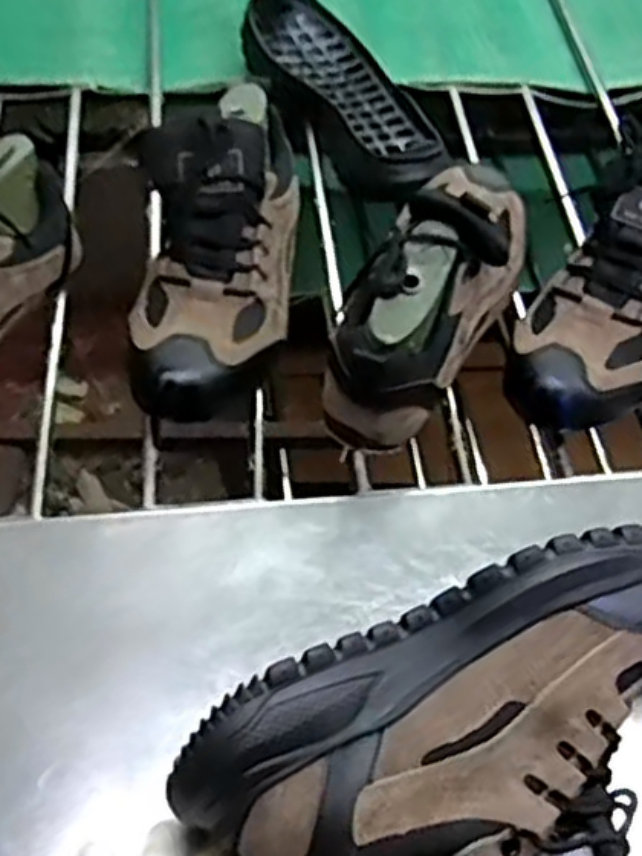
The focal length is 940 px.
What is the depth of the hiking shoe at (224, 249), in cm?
62.5
